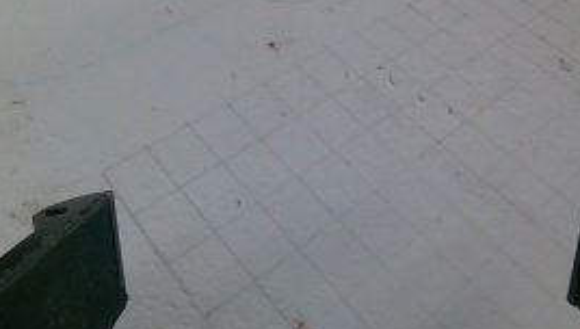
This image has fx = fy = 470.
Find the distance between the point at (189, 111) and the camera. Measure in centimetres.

Depth: 20.2 centimetres.

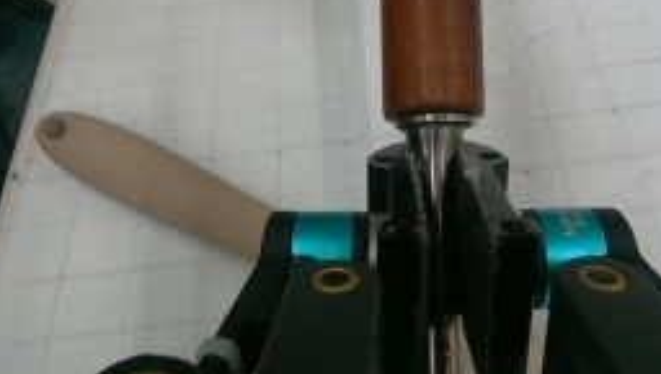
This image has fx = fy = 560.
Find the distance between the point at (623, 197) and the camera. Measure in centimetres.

Depth: 17.1 centimetres.

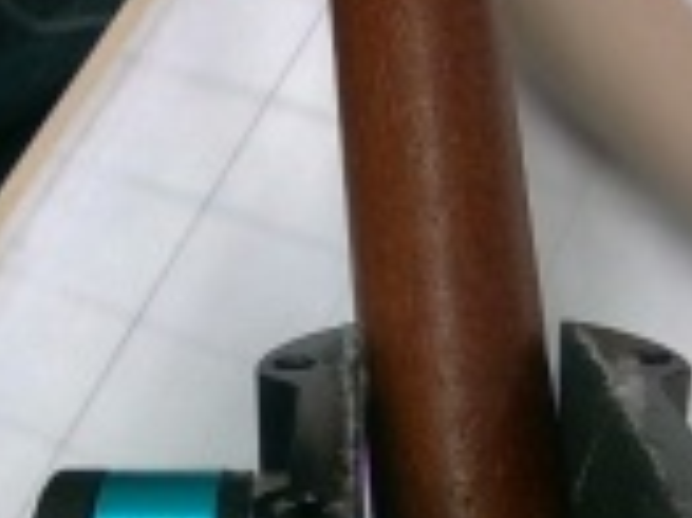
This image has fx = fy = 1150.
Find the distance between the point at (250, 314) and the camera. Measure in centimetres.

Depth: 15.3 centimetres.

